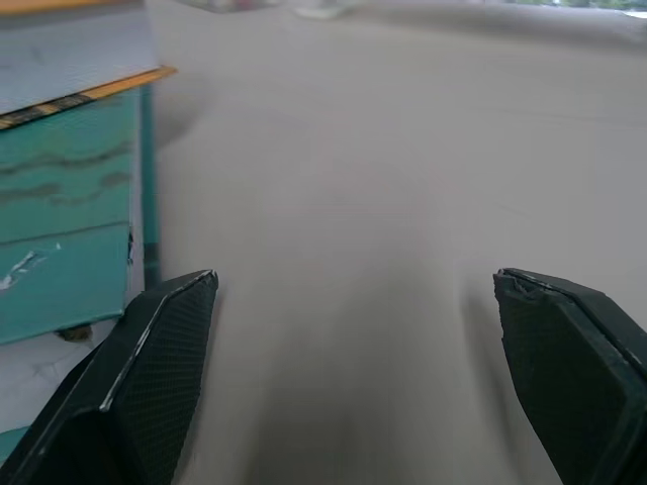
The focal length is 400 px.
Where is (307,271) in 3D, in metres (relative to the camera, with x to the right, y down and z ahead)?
(-0.004, 0.009, 0.125)

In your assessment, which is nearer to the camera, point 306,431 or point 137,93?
point 306,431

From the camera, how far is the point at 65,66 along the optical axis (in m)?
0.137

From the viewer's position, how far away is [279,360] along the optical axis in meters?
0.101

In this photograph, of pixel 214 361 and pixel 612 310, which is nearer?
pixel 612 310

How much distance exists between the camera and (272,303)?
0.115m

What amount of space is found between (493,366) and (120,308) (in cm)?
8.8

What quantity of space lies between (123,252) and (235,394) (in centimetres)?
4.2

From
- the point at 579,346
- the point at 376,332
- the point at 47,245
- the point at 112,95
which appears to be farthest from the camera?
the point at 112,95

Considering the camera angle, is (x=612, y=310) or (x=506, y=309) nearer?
(x=612, y=310)

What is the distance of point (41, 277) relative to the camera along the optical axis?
78 mm

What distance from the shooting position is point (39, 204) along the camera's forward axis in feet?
0.329

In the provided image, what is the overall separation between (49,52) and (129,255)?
0.096m

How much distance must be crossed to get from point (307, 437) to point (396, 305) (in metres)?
0.045

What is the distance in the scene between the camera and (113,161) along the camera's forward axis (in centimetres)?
11.7

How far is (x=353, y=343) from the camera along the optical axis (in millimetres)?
105

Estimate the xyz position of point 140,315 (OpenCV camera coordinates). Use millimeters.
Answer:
(-32, 13, 70)

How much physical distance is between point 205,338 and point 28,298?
3.5 centimetres

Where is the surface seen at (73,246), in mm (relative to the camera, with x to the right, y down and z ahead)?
(-54, 1, 86)

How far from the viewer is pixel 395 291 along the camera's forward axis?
12.0 centimetres

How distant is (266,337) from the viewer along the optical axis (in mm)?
106

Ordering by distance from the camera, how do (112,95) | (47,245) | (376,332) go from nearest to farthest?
(47,245), (376,332), (112,95)
